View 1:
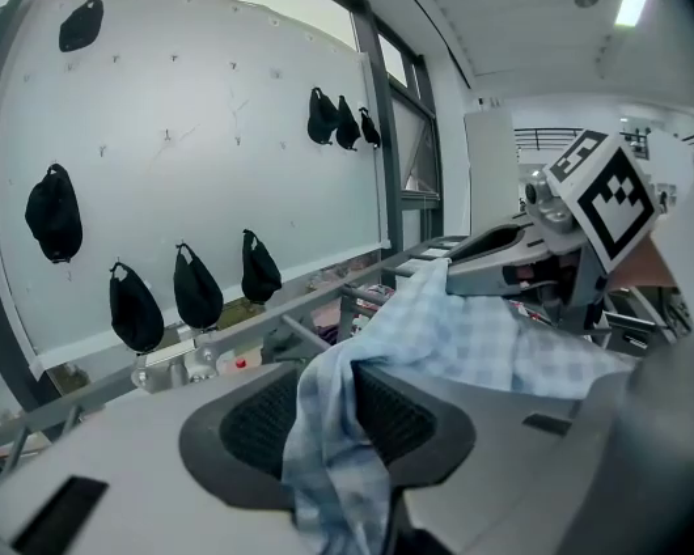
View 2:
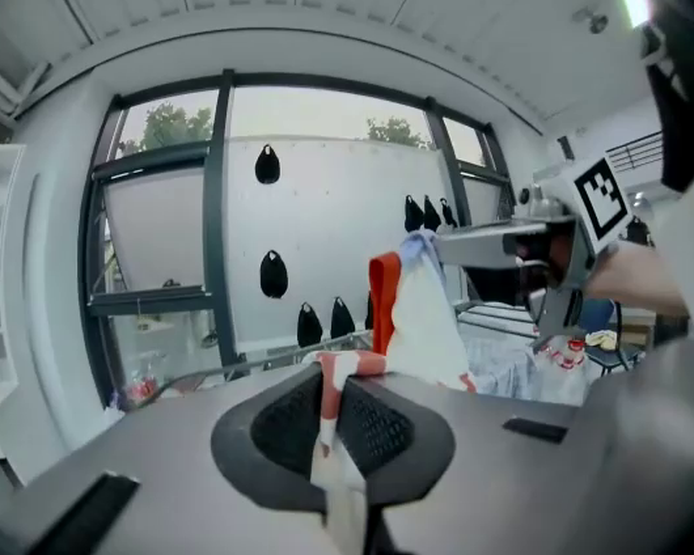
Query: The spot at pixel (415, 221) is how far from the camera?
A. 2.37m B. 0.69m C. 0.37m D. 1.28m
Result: D.
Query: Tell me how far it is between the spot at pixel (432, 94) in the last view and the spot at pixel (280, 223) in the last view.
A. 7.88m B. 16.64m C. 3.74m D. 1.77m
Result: D.
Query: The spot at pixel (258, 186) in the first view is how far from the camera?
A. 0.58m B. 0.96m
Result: A.
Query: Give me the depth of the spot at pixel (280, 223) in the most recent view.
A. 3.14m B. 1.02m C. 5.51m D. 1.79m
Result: B.
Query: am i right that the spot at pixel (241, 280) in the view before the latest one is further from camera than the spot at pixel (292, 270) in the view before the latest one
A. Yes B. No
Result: B.
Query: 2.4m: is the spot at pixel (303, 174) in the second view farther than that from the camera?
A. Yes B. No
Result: B.
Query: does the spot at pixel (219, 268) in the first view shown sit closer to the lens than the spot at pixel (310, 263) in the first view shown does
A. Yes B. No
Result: A.
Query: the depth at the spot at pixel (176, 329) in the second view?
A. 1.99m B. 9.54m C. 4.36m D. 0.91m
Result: D.
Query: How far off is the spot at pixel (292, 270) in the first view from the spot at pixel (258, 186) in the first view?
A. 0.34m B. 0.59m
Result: A.
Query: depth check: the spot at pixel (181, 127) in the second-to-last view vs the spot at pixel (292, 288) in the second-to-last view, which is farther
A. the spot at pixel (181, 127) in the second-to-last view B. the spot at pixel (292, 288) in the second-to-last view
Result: B.
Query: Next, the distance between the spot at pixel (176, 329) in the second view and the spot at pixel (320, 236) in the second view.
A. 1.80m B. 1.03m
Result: B.
